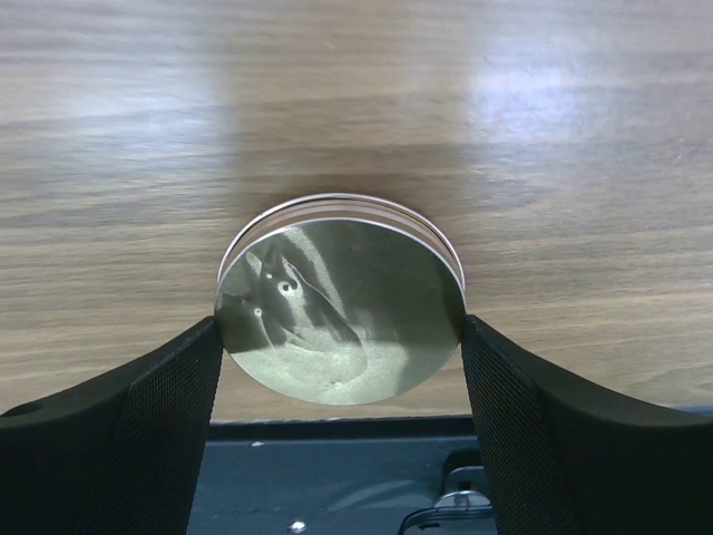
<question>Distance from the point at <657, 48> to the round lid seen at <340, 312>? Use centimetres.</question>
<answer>It comes to 11.1 centimeters.</answer>
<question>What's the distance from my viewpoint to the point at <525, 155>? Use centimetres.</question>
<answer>It's about 13.0 centimeters away.</answer>
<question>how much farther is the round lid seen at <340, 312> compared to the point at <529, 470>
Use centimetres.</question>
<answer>That's about 4.6 centimeters.</answer>
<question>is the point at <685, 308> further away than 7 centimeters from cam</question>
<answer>yes</answer>
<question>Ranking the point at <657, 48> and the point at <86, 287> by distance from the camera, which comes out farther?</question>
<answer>The point at <86, 287> is deeper.</answer>
